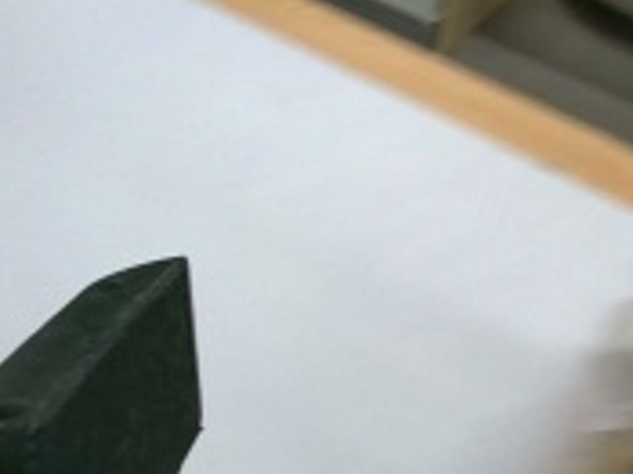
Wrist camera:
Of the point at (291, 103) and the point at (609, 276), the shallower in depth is the point at (609, 276).
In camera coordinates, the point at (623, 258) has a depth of 42.0 cm.
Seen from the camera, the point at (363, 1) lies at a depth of 171.5 cm.
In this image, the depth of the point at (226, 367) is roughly 35.4 cm.
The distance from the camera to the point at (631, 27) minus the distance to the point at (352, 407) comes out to 151.4 cm.
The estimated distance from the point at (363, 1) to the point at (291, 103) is 129.7 cm.
